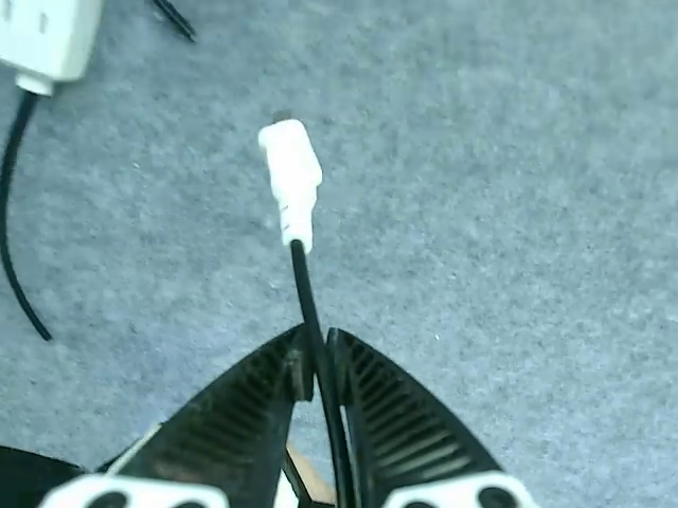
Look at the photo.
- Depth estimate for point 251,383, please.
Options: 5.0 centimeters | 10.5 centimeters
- 10.5 centimeters
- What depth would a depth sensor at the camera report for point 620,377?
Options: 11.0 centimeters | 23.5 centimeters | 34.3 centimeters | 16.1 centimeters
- 23.5 centimeters
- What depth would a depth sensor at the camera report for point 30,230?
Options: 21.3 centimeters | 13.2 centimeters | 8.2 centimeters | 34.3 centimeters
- 21.3 centimeters
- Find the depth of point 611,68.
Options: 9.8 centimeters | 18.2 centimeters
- 18.2 centimeters
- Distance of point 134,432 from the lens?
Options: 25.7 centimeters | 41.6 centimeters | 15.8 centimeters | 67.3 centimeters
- 25.7 centimeters
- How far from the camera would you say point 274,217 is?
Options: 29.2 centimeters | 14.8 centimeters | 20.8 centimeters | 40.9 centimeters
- 20.8 centimeters
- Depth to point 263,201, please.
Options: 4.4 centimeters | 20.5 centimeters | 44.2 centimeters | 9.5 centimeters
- 20.5 centimeters
